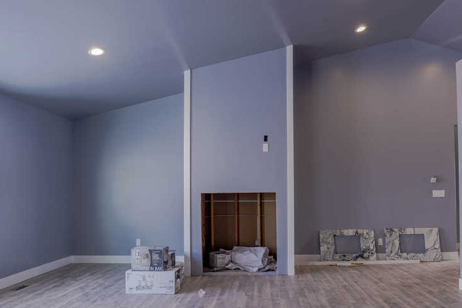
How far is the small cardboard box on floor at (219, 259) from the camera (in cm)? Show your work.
Edge pixels: (209, 259), (230, 259)
True size: about 32.4 cm
Apparent size = 230 - 209 = 21 px
Focal length: about 320 px
Depth = focal length * true size / apparent size = 320 * 32.4 / 21 = 493.7 cm
